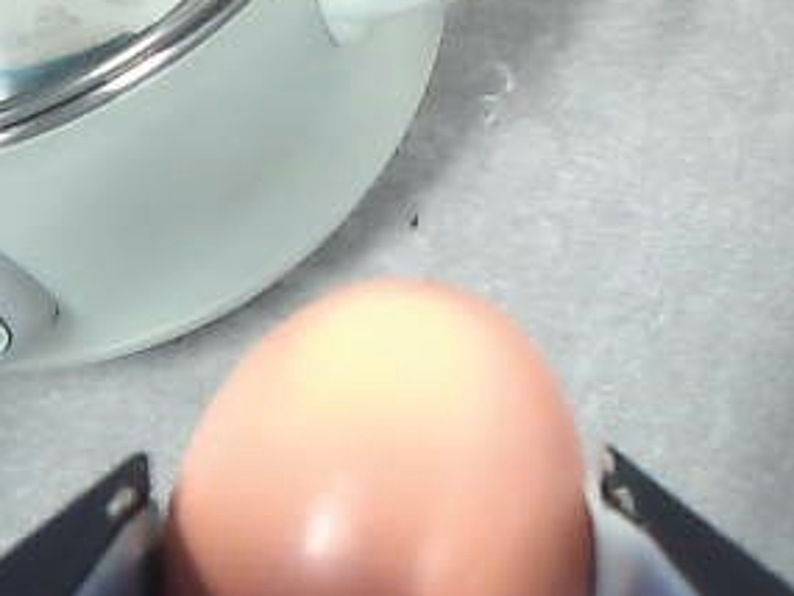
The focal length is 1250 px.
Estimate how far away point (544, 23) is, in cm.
41.1
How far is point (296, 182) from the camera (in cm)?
32.4
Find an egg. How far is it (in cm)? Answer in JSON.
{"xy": [380, 561], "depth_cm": 10.5}
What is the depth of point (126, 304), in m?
0.32
